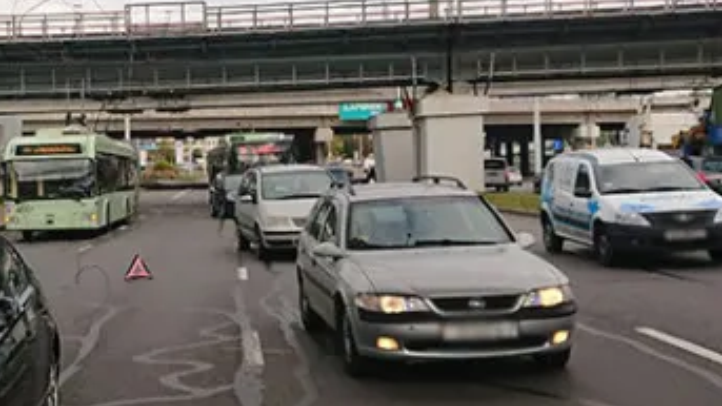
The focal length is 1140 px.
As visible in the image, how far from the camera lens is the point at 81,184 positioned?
29.5 meters

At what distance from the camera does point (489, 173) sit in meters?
58.8

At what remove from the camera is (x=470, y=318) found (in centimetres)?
828

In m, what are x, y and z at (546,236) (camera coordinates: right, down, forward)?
(3.25, 0.60, 21.21)

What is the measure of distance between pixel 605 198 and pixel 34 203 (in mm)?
16628

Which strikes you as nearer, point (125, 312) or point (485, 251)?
point (485, 251)

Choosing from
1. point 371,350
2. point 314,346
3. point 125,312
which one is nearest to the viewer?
point 371,350

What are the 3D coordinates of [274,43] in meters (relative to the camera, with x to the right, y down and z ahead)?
(-3.86, -7.10, 50.42)

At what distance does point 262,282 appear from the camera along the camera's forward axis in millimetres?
16669

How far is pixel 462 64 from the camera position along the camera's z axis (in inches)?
2035

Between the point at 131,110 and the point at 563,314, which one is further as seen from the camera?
the point at 131,110

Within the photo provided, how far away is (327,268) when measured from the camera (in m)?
9.82

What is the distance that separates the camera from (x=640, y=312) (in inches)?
502

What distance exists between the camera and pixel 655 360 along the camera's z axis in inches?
382

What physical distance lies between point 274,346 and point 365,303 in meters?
2.39

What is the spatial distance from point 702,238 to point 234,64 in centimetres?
3625

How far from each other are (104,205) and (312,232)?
2097cm

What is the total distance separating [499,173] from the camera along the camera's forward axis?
2290 inches

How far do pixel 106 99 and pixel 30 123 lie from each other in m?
24.0

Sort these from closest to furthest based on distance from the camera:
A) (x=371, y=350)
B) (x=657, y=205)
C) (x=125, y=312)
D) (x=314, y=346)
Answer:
(x=371, y=350)
(x=314, y=346)
(x=125, y=312)
(x=657, y=205)

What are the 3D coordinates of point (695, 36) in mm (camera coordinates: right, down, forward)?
(13748, -6972, 50474)

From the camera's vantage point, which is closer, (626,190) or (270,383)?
(270,383)

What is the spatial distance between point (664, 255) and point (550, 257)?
174 centimetres
